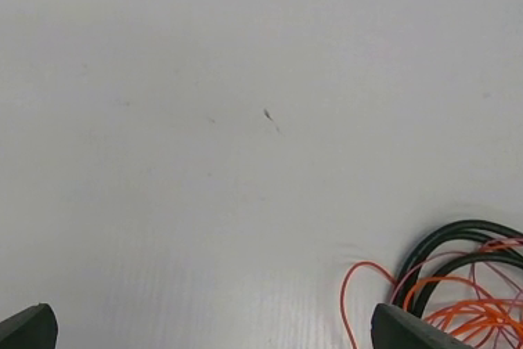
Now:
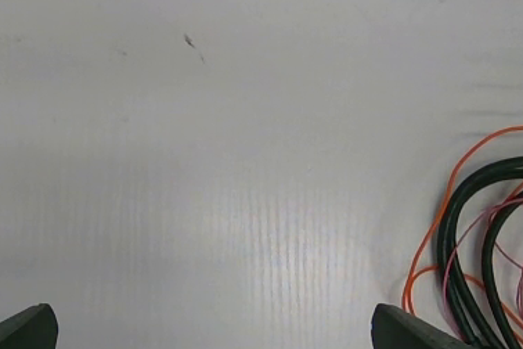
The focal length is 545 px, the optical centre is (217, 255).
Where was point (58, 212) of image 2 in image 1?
[144, 246]
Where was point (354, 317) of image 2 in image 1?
out of view
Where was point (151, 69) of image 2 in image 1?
[233, 135]
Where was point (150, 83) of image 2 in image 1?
[231, 146]
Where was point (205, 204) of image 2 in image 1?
[270, 249]
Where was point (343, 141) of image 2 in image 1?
[395, 205]
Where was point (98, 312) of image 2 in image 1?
[169, 336]
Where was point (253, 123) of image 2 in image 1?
[317, 185]
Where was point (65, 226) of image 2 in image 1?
[149, 258]
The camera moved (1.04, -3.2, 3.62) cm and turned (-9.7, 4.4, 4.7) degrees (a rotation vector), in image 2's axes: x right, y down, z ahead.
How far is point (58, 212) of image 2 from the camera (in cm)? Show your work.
In image 1: (144, 246)
Lens distortion: small
Corrected for the turn = (144, 246) rotated by (9.7, -4.4, -4.7) degrees = (95, 160)
Parallax in y = 160 - 212 = -52 px
Pixels from centre = 160 - 255 = -95 px
Depth = (focal length * move down - pixels from centre * move ahead) / parallax = (545 * (-3.2) - (-95) * 3.62) / (-52) = (-1744 - (-343.9)) / (-52) = -1400.1 / (-52) = 26.9 cm
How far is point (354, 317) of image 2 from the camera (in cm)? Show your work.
In image 1: out of view, so can't triangulate
Depth ~ 28.0 cm
